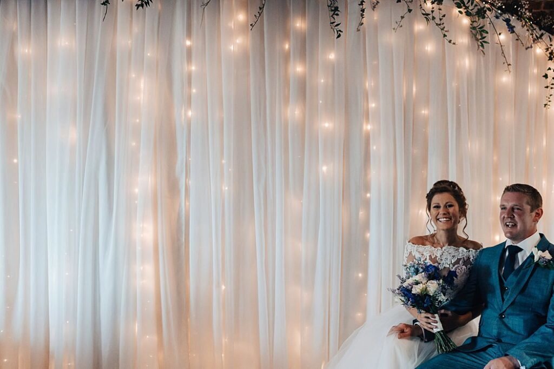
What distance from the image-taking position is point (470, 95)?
12.2 ft

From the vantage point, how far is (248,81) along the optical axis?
12.1 feet

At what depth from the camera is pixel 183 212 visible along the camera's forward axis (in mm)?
3678

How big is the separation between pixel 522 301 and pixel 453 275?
34 cm

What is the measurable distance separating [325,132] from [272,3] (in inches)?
39.1

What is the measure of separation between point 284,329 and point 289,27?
2.14 m

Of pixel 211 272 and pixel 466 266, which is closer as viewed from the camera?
pixel 466 266

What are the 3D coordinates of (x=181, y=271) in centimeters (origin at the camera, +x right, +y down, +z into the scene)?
(-68, 62, 366)

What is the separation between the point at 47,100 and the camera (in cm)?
366

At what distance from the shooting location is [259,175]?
366cm

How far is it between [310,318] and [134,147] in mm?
1730

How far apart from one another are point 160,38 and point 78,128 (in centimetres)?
86

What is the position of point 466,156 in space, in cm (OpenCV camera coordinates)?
(134, -20, 367)

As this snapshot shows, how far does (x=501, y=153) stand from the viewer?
12.5ft

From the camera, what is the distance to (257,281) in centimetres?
365

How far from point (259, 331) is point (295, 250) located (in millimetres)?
612

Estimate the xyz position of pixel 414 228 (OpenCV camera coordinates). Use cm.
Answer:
(97, 31, 367)

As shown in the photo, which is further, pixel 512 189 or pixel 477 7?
pixel 477 7

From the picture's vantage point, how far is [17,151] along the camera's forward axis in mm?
3701

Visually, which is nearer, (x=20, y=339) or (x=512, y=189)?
(x=512, y=189)

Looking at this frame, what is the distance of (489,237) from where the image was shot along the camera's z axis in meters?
3.71
